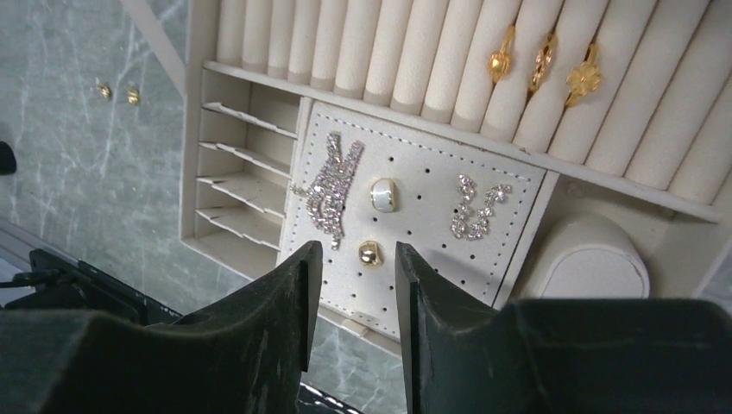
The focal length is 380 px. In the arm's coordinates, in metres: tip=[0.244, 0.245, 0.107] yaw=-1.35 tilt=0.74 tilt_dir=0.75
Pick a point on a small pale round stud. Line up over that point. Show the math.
Small pale round stud: pixel (382, 189)
Spot straight below the gripper: (380, 236)
Offset right in the picture ~ 0.002 m
Offset up in the picture ~ 0.022 m
Picture right, in the arm's axes = (cos(yaw), sin(yaw)) = (cos(-1.35), sin(-1.35)) = (0.219, -0.976)
Picture up, in the arm's axes = (-sin(yaw), cos(yaw)) = (0.976, 0.219)
Move = offset right * picture right + offset up * picture up = 0.002 * (0.219, -0.976) + 0.022 * (0.976, 0.219) = (0.022, 0.003) m
Goal = tip + move = (0.244, 0.245) + (0.022, 0.003) = (0.266, 0.248) m
Length of the move = sqrt(0.022**2 + 0.003**2) = 0.022 m
Lined up to begin with (within 0.02 m)? 0.022 >= 0.02, so no
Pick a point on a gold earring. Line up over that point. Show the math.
Gold earring: pixel (585, 77)
Spot straight below the gripper: (380, 236)
Offset right in the picture ~ 0.074 m
Offset up in the picture ~ 0.065 m
Picture right, in the arm's axes = (cos(yaw), sin(yaw)) = (cos(-1.35), sin(-1.35)) = (0.219, -0.976)
Picture up, in the arm's axes = (-sin(yaw), cos(yaw)) = (0.976, 0.219)
Move = offset right * picture right + offset up * picture up = 0.074 * (0.219, -0.976) + 0.065 * (0.976, 0.219) = (0.080, -0.058) m
Goal = tip + move = (0.244, 0.245) + (0.080, -0.058) = (0.324, 0.187) m
Length of the move = sqrt(0.080**2 + (-0.058)**2) = 0.099 m
Lined up to begin with (within 0.02 m)? 0.099 >= 0.02, so no
